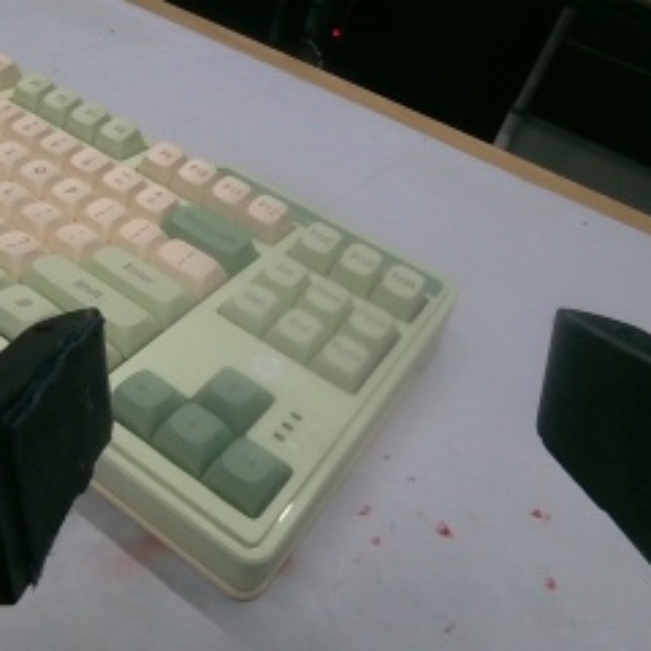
**Question:** Judging by the image, how wide do you think the green arrow key seen at (x=207, y=429) is (meters)? Number only.
**Answer:** 0.016

**Question:** What distance is the green arrow key seen at (x=207, y=429) from the camera at (meters)? Number only.
**Answer:** 0.169

